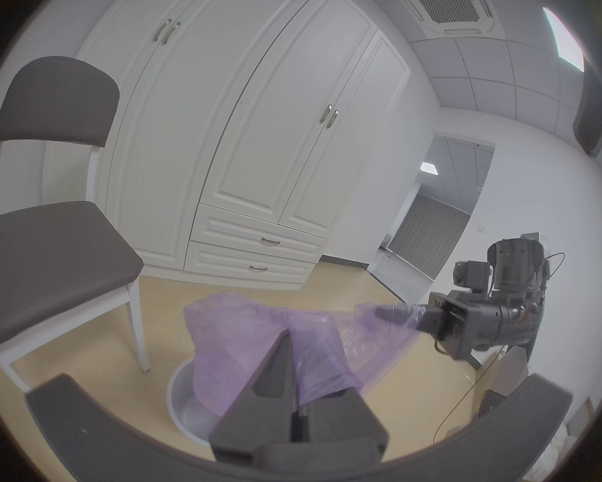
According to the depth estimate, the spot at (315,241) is 4ft from the camera.
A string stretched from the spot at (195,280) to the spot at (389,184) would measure 7ft.
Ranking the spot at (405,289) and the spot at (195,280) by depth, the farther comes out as the spot at (405,289).
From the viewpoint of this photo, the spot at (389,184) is 7ft away.
